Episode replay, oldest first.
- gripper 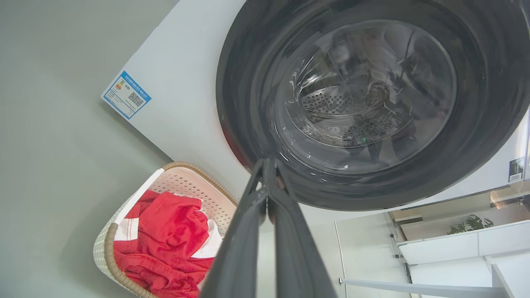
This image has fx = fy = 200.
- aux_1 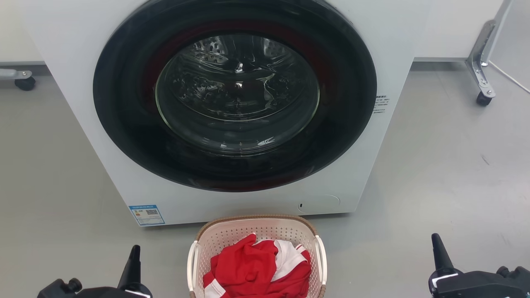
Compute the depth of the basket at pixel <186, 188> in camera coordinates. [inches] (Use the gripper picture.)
18.7 inches

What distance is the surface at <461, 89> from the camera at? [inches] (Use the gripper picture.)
11.3 inches

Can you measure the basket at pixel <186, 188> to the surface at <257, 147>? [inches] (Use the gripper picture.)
8.0 inches

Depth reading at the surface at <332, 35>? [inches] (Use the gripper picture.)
11.7 inches

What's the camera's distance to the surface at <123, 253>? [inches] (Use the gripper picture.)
14.0 inches

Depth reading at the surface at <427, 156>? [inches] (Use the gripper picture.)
14.9 inches

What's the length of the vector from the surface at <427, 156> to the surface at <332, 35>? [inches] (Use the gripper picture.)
11.3 inches

